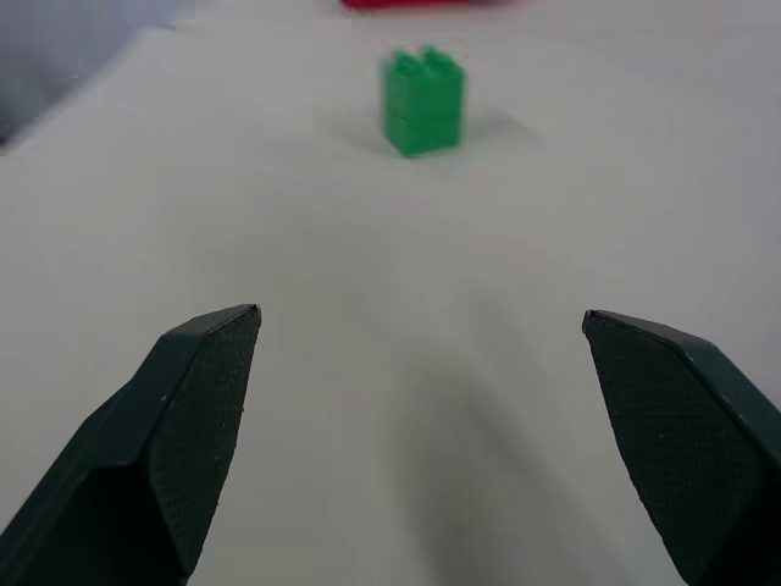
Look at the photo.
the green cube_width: 4.6 centimetres.
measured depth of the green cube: 24.4 centimetres.
